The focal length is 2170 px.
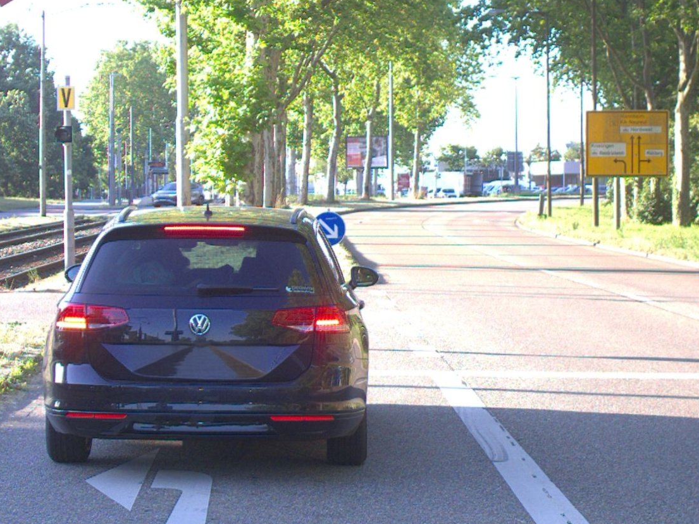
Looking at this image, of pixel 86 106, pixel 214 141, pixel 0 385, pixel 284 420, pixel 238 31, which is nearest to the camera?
pixel 284 420

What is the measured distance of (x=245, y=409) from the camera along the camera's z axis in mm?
11154

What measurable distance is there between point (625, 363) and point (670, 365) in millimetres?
417

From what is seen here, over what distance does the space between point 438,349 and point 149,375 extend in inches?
398

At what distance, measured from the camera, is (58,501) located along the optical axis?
36.2ft

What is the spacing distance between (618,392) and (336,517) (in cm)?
681

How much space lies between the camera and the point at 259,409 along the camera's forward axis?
36.7ft

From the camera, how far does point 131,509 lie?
10788 mm

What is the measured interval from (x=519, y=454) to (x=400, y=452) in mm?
747

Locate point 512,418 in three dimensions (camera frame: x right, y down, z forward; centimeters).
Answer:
(112, 108, 1505)

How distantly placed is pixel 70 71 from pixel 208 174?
1519 centimetres

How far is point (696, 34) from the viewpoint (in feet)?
261

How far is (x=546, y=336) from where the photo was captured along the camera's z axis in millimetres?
23550

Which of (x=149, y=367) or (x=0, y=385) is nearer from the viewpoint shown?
(x=149, y=367)

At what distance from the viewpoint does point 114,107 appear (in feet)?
113

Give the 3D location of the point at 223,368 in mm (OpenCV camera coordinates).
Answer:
(-659, 552, 11318)

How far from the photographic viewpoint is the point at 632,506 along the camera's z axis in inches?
431

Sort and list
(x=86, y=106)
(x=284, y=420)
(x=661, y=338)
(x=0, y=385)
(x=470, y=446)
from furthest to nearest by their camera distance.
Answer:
1. (x=86, y=106)
2. (x=661, y=338)
3. (x=0, y=385)
4. (x=470, y=446)
5. (x=284, y=420)

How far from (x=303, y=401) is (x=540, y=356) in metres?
9.62

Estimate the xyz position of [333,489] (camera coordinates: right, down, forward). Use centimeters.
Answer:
(-9, 119, 1145)

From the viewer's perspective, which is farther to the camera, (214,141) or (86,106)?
(214,141)

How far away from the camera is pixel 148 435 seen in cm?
1127

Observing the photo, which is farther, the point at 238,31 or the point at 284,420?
the point at 238,31
